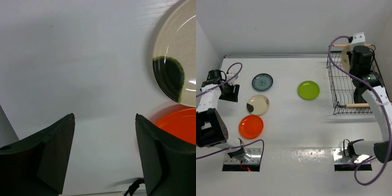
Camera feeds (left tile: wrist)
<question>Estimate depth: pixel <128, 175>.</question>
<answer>31.9 centimeters from the camera.</answer>
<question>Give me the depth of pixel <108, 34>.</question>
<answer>I'd say 21.1 centimeters.</answer>
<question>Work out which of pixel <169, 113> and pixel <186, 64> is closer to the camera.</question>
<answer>Pixel <186, 64> is nearer the lens.</answer>
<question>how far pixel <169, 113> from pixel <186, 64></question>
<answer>~8.1 centimeters</answer>
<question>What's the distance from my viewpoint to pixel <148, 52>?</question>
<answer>Roughly 21.4 centimeters.</answer>
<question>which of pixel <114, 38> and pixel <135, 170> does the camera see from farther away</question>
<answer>Pixel <135, 170> is further.</answer>
